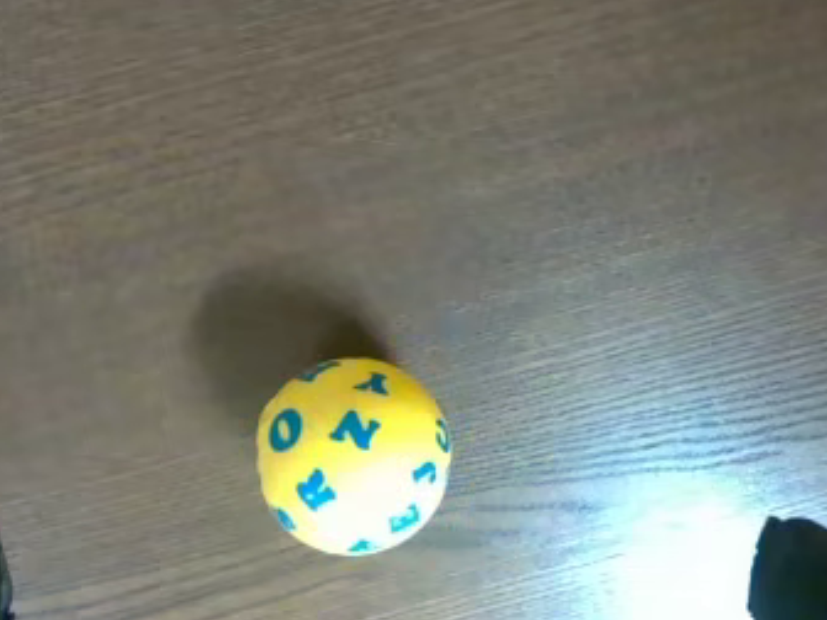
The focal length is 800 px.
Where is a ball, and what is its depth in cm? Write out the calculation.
Position in the image: (355, 456)
Edges: (354, 357), (354, 554)
Apparent size = 554 - 357 = 197 px
Actual size ≈ 6.2 cm
Distance = focal length × actual size / apparent size = 800 × 6.2 / 197 = 25.2 cm
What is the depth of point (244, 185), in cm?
29.4
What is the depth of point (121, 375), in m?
0.30
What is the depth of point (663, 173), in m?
0.30
